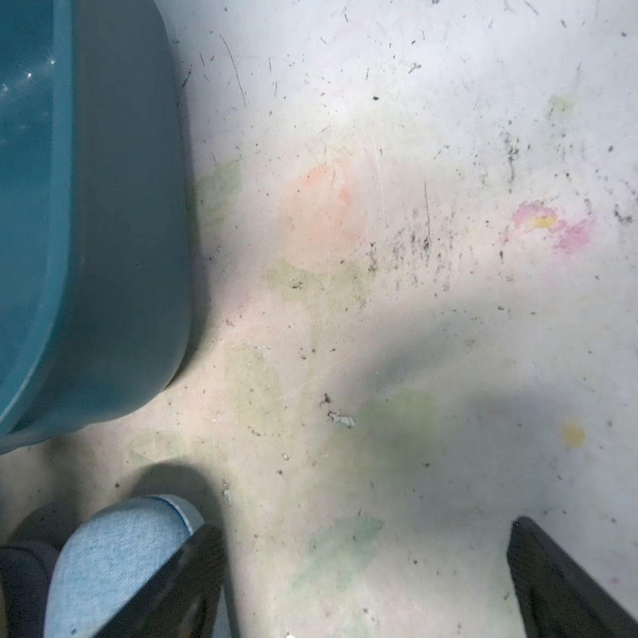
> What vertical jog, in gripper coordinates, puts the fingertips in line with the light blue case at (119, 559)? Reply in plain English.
The up/down offset of the light blue case at (119, 559) from the tool axis, in the gripper's own frame, is 1.5 inches down.
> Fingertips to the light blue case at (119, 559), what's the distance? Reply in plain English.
Around 3.7 inches to the light blue case at (119, 559).
